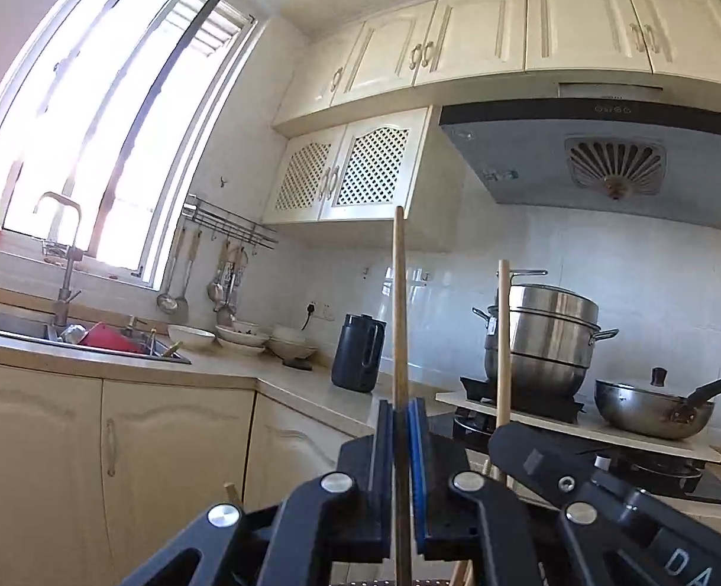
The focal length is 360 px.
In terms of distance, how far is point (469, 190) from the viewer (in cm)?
131.9

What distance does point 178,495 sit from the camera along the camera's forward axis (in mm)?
733

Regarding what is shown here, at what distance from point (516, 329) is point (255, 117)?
4.516 ft

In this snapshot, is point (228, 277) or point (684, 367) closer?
point (684, 367)

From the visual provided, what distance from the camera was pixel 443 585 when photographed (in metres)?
0.307

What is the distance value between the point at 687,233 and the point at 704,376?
0.461 m

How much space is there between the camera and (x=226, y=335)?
130.7 cm

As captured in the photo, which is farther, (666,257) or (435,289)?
(435,289)

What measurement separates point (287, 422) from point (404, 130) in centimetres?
98.8

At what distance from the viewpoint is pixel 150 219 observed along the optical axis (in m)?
1.249

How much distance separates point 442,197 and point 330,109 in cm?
56.7

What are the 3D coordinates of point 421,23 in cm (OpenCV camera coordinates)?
(20.1, -104.3, 110.6)

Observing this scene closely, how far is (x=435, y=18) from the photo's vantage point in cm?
107.2

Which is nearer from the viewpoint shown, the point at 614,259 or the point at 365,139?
the point at 614,259

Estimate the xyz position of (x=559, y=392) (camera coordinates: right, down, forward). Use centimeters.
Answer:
(44.0, 21.9, 70.0)

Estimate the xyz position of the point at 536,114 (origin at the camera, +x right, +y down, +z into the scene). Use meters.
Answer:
(0.393, -0.423, 0.697)

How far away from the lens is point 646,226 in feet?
2.933

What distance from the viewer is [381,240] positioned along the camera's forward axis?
1368mm

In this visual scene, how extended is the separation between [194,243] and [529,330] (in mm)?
1211

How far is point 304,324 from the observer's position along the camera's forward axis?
170.0 centimetres

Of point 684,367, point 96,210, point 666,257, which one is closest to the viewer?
point 684,367

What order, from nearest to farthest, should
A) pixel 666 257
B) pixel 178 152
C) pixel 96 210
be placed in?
pixel 666 257
pixel 96 210
pixel 178 152

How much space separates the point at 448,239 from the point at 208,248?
36.80 inches
